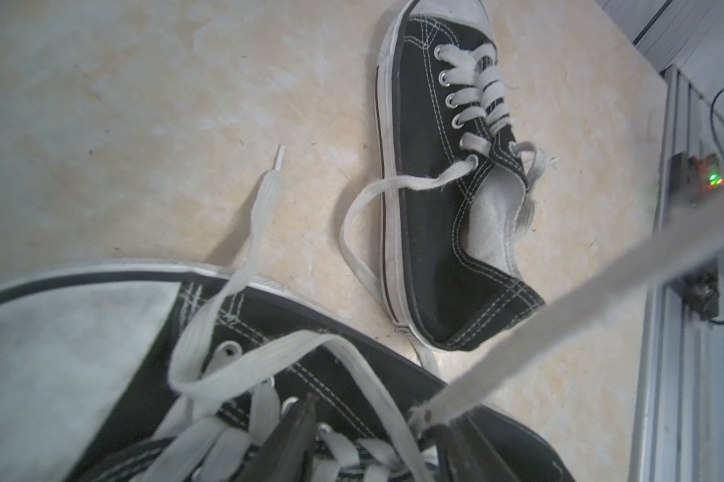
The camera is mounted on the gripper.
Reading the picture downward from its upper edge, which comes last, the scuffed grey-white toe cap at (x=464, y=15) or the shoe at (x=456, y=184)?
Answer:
the shoe
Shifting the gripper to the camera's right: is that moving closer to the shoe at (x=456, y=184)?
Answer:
yes
